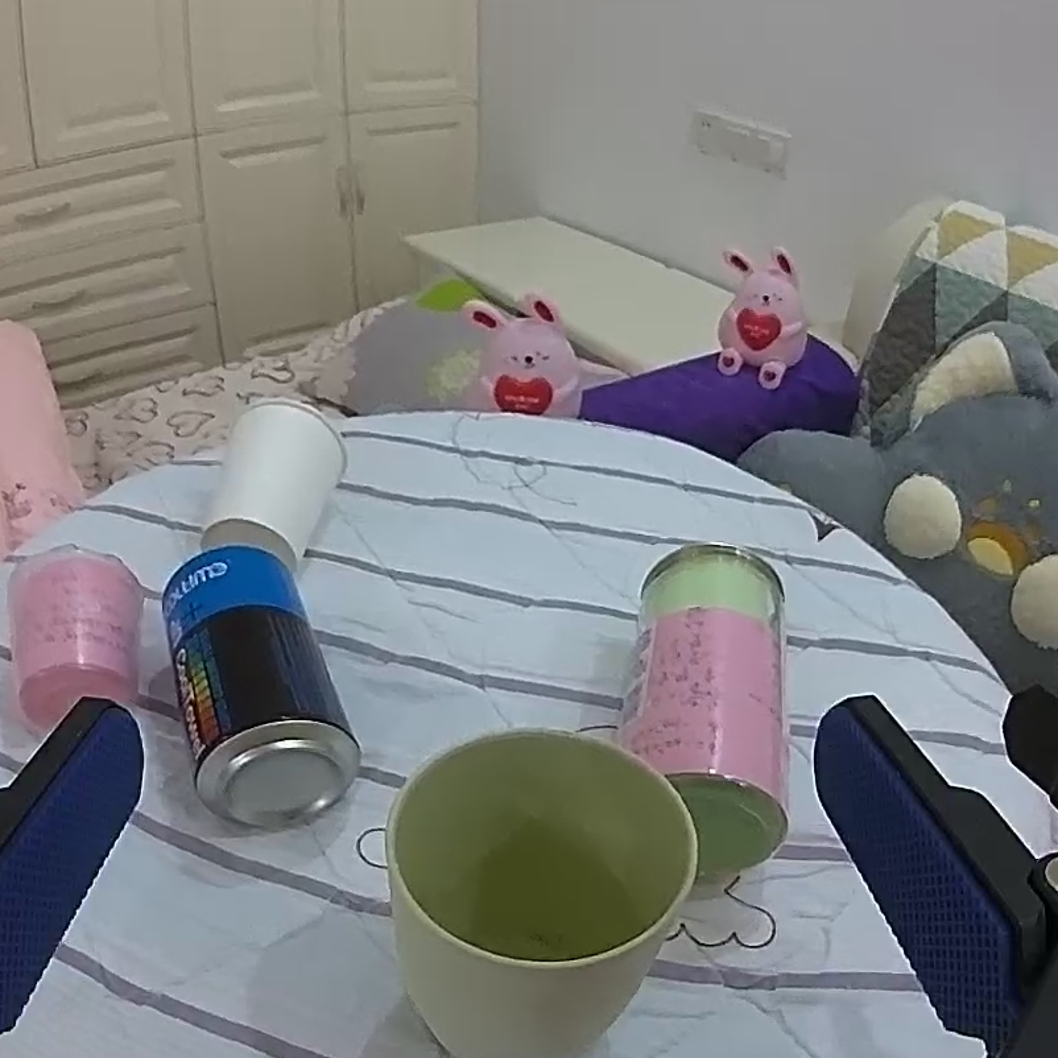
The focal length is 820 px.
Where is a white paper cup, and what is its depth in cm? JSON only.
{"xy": [281, 467], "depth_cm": 42.2}
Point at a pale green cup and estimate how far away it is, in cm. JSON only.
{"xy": [538, 855], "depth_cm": 23.8}
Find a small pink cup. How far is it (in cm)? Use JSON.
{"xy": [69, 599], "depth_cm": 32.4}
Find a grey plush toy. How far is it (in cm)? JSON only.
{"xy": [1036, 515], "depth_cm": 68.4}
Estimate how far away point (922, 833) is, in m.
0.076
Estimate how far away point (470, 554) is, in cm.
44.6
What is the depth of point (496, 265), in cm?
163.3
